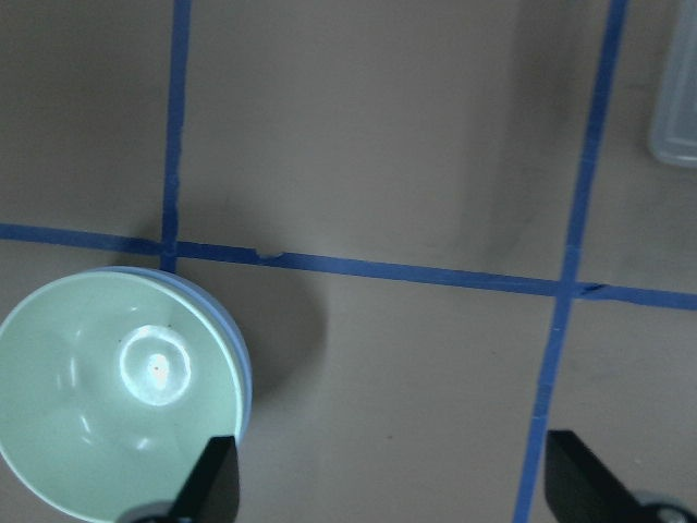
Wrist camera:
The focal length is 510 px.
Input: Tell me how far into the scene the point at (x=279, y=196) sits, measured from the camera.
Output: It's about 30.6 centimetres away.
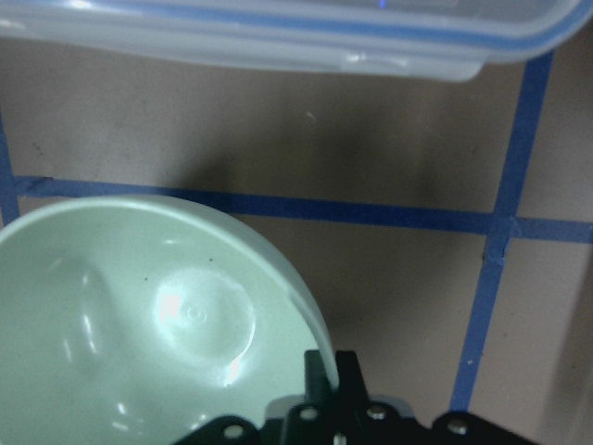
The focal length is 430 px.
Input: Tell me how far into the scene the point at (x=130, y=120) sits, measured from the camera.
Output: It's about 19.3 centimetres away.
